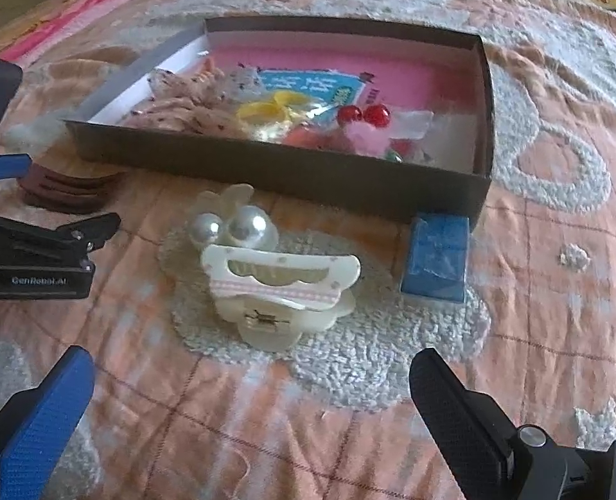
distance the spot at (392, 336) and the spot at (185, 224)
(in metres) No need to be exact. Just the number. 0.13
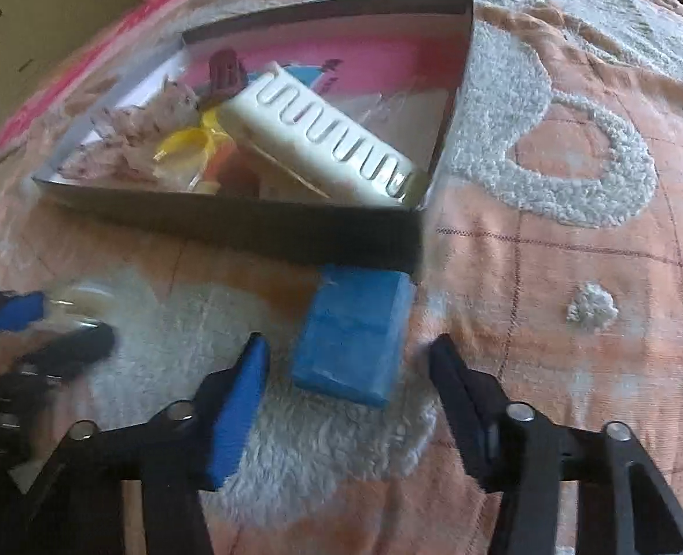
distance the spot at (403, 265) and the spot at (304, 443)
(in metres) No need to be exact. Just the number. 0.07
